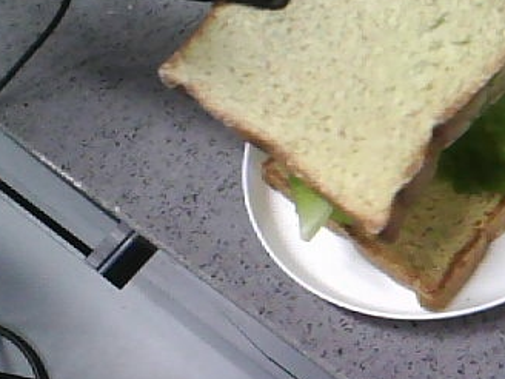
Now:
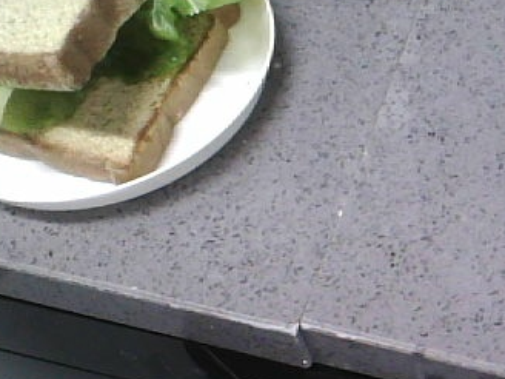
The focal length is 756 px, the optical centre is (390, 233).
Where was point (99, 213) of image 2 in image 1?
[394, 323]
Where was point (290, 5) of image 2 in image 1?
out of view
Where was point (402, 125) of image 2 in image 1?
out of view
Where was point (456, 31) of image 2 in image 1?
out of view
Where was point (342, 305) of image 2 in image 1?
out of view
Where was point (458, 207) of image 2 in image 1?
out of view
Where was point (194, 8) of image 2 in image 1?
out of view
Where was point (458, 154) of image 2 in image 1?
out of view
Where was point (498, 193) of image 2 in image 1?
out of view
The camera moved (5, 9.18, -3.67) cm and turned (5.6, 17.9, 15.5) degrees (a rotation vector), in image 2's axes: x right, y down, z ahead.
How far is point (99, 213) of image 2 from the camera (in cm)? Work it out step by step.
Match in image 1: (394, 323)
Lens distortion: small
Corrected for the turn = (394, 323) rotated by (-5.6, -17.9, -15.5) degrees = (188, 433)
Parallax in y = 433 - 213 = 220 px
Pixels from centre = 433 - 233 = 200 px
Depth = (focal length * move down - pixels from centre * move ahead) / parallax = (756 * 9.18 - 200 * (-3.67)) / 220 = (6940.08 - (-734)) / 220 = 7674.08 / 220 = 34.9 cm
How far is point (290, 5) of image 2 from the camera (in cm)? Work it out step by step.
Match in image 1: out of view, so can't triangulate
Depth by eye ~ 42.1 cm
